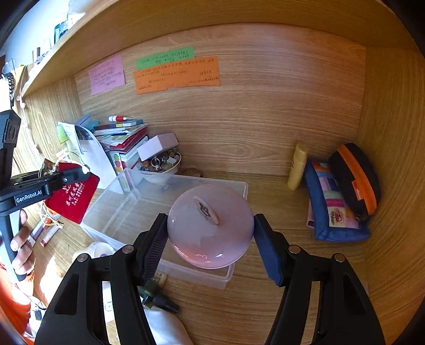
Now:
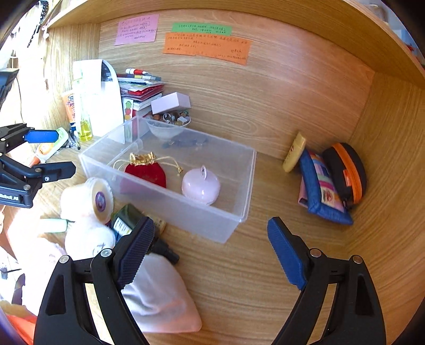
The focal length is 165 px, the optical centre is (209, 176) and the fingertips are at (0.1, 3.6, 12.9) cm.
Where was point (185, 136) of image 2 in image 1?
[176, 181]
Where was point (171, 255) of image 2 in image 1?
[171, 307]
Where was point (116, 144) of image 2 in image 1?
[117, 195]
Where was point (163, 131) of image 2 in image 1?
[155, 177]
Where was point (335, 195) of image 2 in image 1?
[346, 212]
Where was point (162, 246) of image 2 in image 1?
[162, 299]
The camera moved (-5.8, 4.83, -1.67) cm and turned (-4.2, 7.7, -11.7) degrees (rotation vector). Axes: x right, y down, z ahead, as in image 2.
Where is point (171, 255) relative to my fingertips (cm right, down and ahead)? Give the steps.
Match in image 1: (171, 307)
Lens distortion: too large to triangulate
Estimated depth ≈ 17.9 cm
Right of the camera ≈ -4.6 cm
Down from the camera ≈ 9.5 cm
From the fingertips = (right, down, depth) - fingertips = (-4.6, 9.5, 17.9) - (0.1, 3.6, 12.9) = (-4.7, 5.9, 5.0) cm
Between the fingers? no
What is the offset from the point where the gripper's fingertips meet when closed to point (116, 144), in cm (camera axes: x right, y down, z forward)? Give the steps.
Match in image 1: (117, 195)
Lens distortion: too large to triangulate
Estimated depth ≈ 27.4 cm
Right of the camera ≈ -17.8 cm
Down from the camera ≈ -6.0 cm
From the fingertips = (right, down, depth) - fingertips = (-17.8, -6.0, 27.4) - (0.1, 3.6, 12.9) = (-17.9, -9.6, 14.5) cm
Between the fingers? no
